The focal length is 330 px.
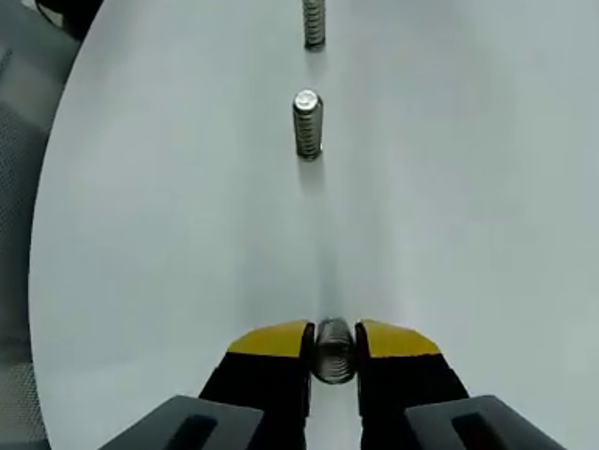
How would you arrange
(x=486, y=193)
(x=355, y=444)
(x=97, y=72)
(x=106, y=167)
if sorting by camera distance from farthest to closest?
(x=97, y=72), (x=106, y=167), (x=486, y=193), (x=355, y=444)

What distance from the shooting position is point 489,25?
0.747 ft

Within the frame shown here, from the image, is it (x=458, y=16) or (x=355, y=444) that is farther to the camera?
(x=458, y=16)

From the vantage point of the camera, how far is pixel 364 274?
189 millimetres

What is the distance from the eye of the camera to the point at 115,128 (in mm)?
223

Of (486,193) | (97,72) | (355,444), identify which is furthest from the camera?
(97,72)

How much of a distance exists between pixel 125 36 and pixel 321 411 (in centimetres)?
34.7

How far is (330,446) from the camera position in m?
0.166

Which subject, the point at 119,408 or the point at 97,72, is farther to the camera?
the point at 97,72

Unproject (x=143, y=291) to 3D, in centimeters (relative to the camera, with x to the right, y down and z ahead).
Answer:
(-10.0, 4.5, 19.3)

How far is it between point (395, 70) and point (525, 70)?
0.126 metres

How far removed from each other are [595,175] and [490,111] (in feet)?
0.373

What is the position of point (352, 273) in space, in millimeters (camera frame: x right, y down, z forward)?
(30, 28, 189)

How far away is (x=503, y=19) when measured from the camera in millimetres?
230

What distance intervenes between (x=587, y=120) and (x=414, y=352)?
11.06 inches

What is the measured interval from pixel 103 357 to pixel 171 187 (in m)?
0.129

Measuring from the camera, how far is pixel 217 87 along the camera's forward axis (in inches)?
8.82

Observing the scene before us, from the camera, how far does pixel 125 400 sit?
0.582 feet

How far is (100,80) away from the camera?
237 mm

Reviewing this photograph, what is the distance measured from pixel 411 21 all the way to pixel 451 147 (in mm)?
125

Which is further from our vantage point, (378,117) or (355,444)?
(378,117)

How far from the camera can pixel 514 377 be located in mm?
165

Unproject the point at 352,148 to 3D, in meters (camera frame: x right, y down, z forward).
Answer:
(0.034, -0.049, 0.207)
